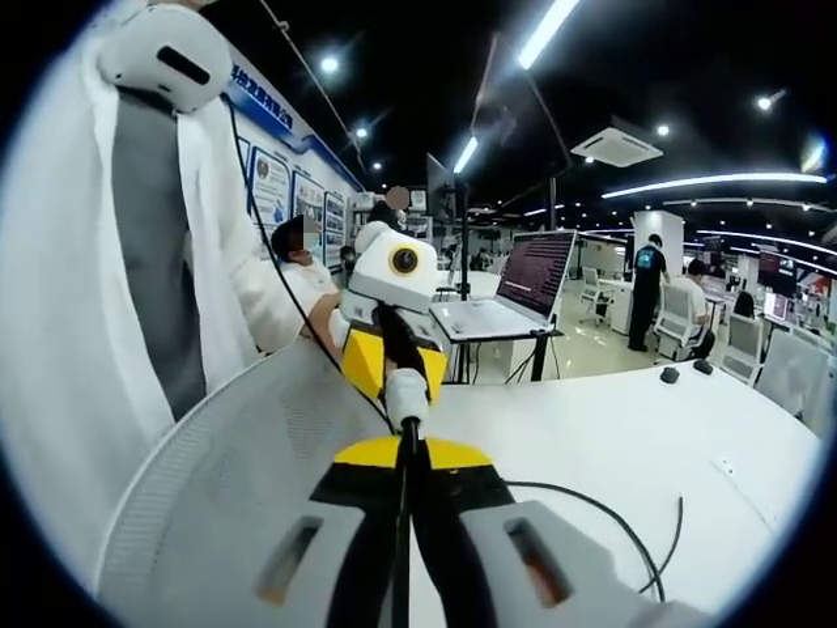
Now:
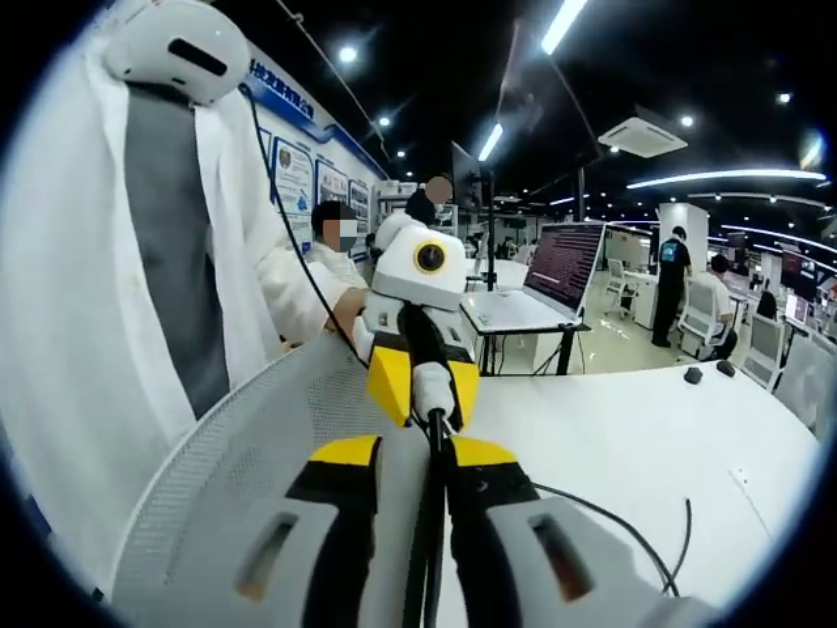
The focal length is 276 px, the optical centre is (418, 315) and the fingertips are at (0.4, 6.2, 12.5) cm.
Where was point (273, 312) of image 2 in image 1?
[249, 319]
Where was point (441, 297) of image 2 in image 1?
[413, 299]
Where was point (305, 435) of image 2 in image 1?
[282, 438]
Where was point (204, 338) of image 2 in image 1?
[182, 340]
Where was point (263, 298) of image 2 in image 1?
[239, 306]
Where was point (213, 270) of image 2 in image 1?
[191, 275]
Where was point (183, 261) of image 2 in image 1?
[163, 264]
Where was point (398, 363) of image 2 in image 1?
[372, 344]
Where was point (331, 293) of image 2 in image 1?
[306, 300]
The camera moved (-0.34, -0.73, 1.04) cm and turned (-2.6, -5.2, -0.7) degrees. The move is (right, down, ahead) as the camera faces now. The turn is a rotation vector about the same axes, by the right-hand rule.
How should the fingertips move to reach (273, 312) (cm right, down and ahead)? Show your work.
Same point in image 1: (249, 319)
Lens distortion: too large to triangulate
Depth ≈ 29.7 cm
Right of the camera ≈ -17.2 cm
Down from the camera ≈ -0.4 cm
Offset = (right, down, depth) − fingertips = (-17.2, -0.4, 29.7) − (0.4, 6.2, 12.5) = (-17.6, -6.6, 17.2) cm
Is that point where the fingertips would close? no
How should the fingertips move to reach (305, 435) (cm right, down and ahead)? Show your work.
Same point in image 1: (282, 438)
Lens distortion: too large to triangulate
Depth ≈ 21.8 cm
Right of the camera ≈ -10.2 cm
Down from the camera ≈ 10.9 cm
Offset = (right, down, depth) − fingertips = (-10.2, 10.9, 21.8) − (0.4, 6.2, 12.5) = (-10.6, 4.7, 9.3) cm
Is that point where the fingertips would close? no
